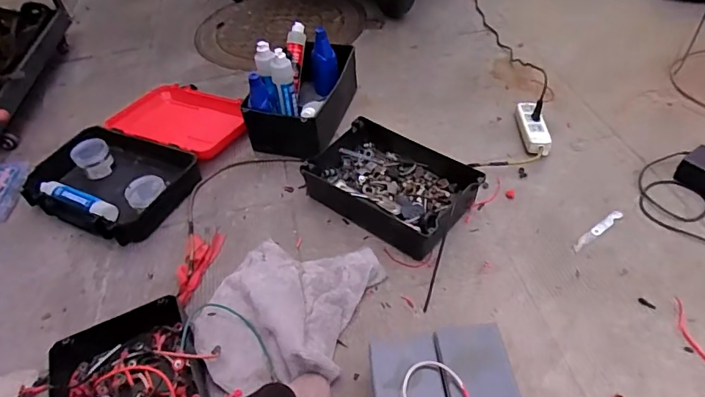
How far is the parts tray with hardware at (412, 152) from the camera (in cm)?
103.6
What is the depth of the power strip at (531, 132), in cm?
114.5
